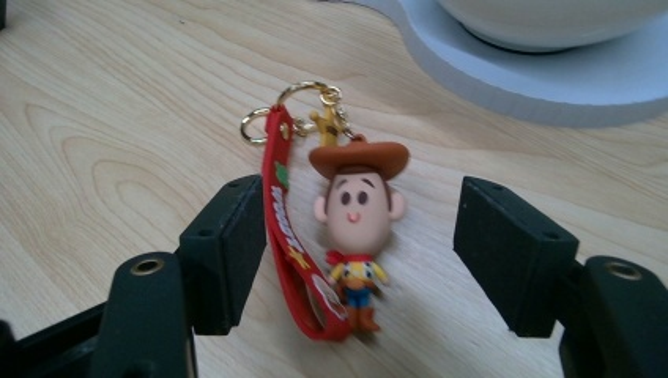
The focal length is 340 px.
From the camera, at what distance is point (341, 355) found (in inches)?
4.74

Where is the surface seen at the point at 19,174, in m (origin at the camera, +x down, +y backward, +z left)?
(-0.008, -0.174, 0.161)

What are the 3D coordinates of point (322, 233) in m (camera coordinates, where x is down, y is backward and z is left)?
(0.019, -0.146, 0.005)

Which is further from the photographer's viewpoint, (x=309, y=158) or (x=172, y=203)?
(x=172, y=203)

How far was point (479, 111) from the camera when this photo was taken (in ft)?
0.581

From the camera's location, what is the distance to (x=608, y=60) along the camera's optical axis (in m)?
0.173

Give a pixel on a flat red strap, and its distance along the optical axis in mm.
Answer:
(287,229), 130 mm

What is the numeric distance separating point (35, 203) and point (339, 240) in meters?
0.151

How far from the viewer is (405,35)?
0.207 m

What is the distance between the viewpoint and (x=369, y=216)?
0.408 ft

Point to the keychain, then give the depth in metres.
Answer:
(347, 229), 0.125 metres

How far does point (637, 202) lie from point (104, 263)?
0.228 meters

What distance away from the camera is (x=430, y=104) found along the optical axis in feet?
0.596

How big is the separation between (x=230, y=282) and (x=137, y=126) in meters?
0.153

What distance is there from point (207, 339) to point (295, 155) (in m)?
0.089

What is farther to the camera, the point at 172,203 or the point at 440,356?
the point at 172,203

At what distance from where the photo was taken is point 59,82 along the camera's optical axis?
0.212m

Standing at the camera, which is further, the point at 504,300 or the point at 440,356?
the point at 440,356

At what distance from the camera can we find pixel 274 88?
0.196m
